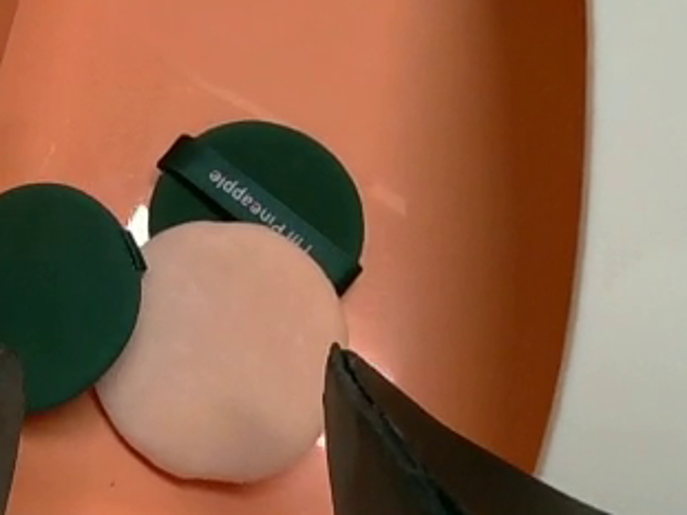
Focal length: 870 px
which is deeper the point at column 663, row 91 or the point at column 526, row 180 Answer: the point at column 526, row 180
Measure how far the point at column 45, row 153 and the point at column 279, row 363 are from each other. Report lengths in centimeters. Answer: 8 centimetres
What's the depth of the point at column 526, row 365 in this frame? Report lengths in centimeters. Answer: 20 centimetres
Estimate, in the real 3D scene, the distance from the point at column 40, row 281 to the point at column 526, row 365. Report lengths in centimeters. Answer: 11 centimetres
How far away does the point at column 118, row 341 sit from the point where this was shot? Report lengths in centimeters. Answer: 18 centimetres
